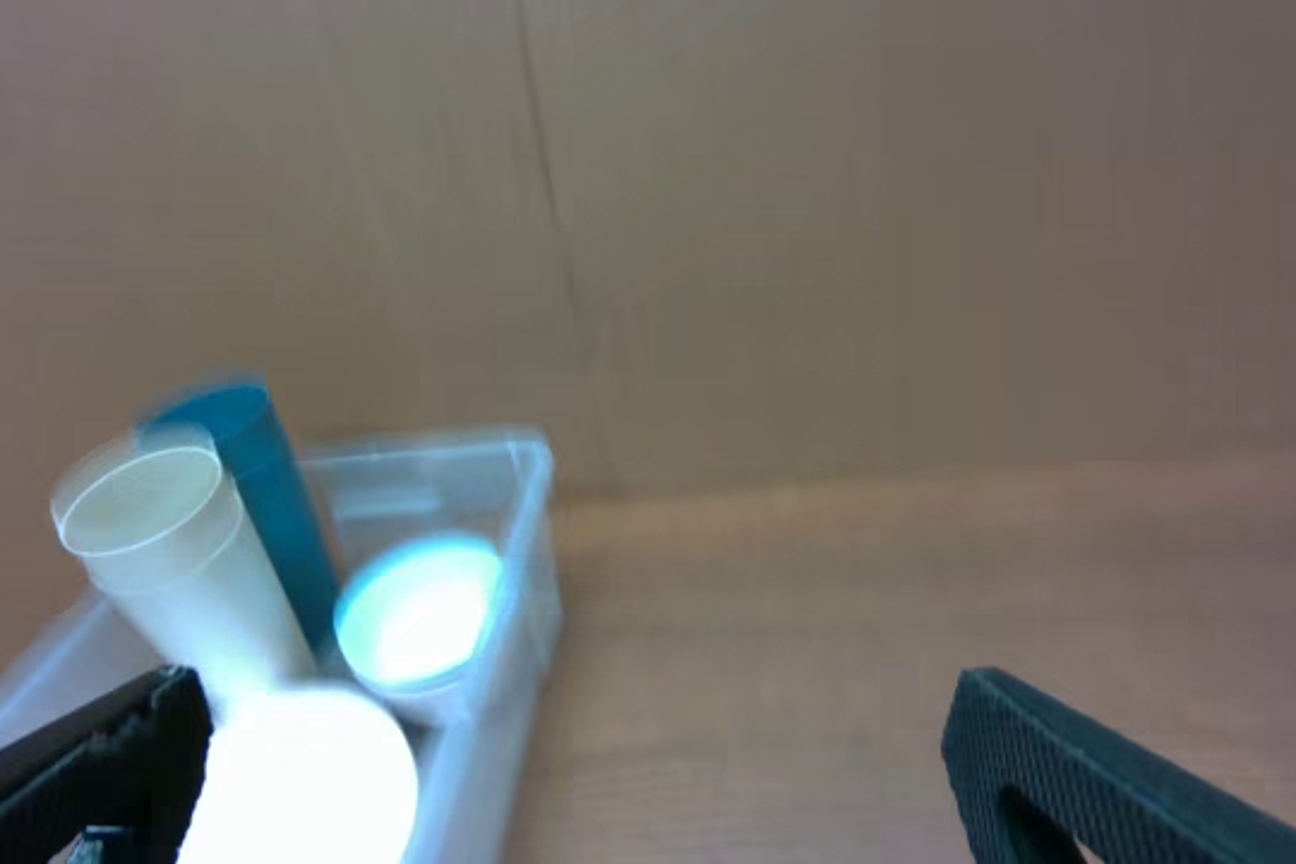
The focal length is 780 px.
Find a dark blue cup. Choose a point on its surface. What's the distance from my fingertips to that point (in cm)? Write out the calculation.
Where the fingertips would meet: pixel (565, 715), depth ≈ 9.5 cm
Dark blue cup: pixel (229, 406), depth ≈ 55.8 cm
Forward = object depth − fingertip depth = 55.8 − 9.5 = 46.3 cm
Right of the fingertips ≈ -24.2 cm
Down from the fingertips ≈ -5.1 cm
Total distance = √(forward² + right² + down²) = √(46.3² + (-24.2)² + (-5.1)²) = 52.5 cm
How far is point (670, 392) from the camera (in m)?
0.645
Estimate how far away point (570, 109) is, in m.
0.529
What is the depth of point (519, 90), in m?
0.526
